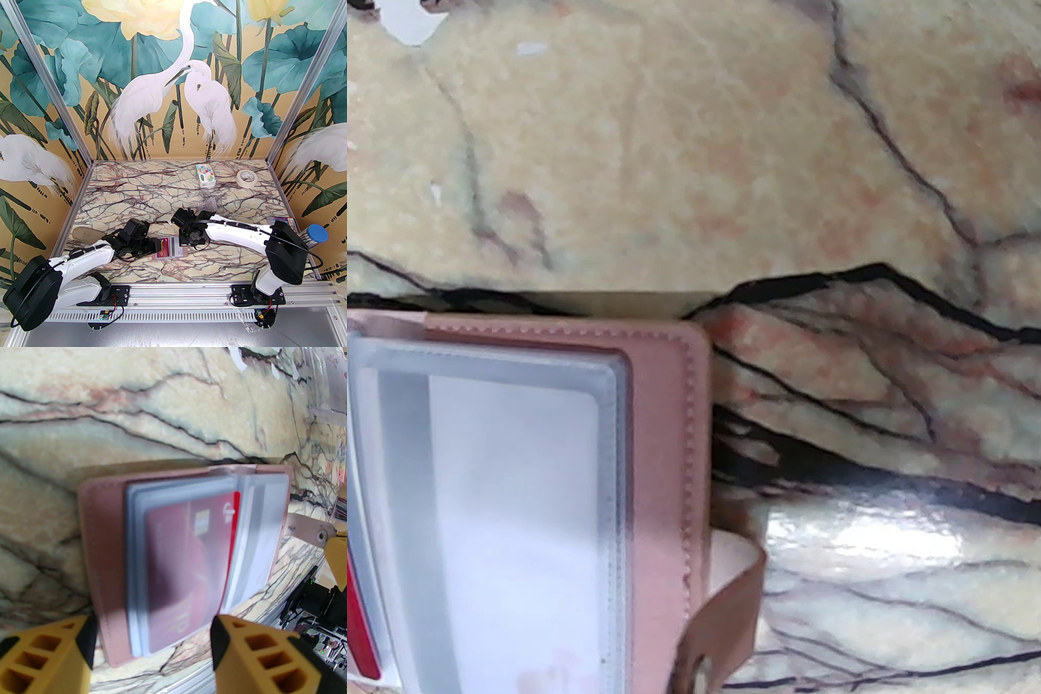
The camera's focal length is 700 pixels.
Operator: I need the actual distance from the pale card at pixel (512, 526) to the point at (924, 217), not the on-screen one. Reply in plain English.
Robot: ~0.100 metres
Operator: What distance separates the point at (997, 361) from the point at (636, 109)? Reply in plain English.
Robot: Estimated: 0.085 metres.
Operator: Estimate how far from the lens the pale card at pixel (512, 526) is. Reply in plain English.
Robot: The camera is 0.134 metres from the pale card at pixel (512, 526).
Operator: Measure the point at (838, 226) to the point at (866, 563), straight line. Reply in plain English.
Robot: Just about 0.070 metres.
